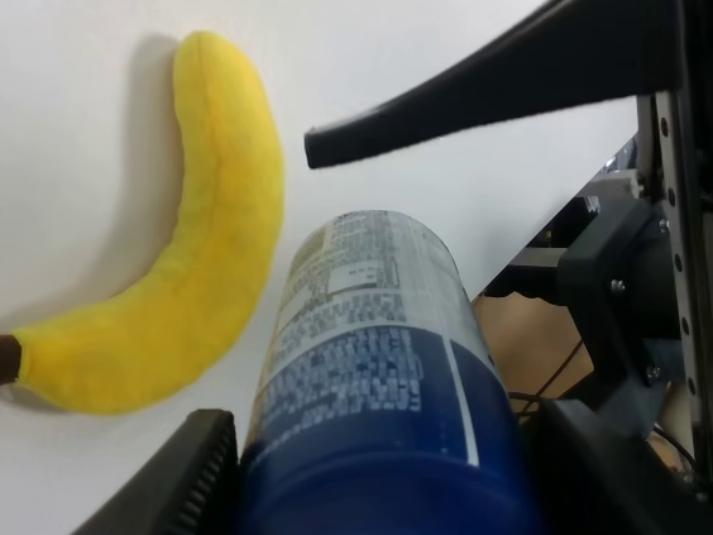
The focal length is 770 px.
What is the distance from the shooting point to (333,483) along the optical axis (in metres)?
0.09

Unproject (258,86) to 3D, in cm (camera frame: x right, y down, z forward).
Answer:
(-4.3, -8.0, 34.3)

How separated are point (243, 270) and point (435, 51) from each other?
21.0cm

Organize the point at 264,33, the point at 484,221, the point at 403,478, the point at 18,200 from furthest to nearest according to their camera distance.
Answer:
the point at 484,221, the point at 264,33, the point at 18,200, the point at 403,478

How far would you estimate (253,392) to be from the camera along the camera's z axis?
0.39m

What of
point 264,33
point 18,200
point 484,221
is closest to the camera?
point 18,200

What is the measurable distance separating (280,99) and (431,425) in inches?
12.54

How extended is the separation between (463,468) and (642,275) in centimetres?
44.6

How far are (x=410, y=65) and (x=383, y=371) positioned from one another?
370 mm

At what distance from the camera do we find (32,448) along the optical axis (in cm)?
31.8

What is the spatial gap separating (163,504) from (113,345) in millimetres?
229

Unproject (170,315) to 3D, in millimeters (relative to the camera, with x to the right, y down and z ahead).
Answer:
(-76, 20, 315)

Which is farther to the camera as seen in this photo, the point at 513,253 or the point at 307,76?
the point at 513,253

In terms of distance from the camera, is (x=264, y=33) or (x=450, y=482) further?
(x=264, y=33)

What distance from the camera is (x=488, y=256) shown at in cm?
50.7

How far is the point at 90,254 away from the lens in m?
0.33

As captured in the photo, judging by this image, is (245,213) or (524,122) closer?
(245,213)

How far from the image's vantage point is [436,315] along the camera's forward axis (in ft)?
0.44

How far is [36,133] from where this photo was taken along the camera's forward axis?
31.5 cm

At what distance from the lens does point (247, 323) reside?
345 mm

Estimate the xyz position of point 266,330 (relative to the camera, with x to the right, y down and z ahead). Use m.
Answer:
(-0.046, 0.032, 0.390)

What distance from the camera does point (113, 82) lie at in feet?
1.10

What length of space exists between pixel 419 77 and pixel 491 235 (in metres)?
0.12
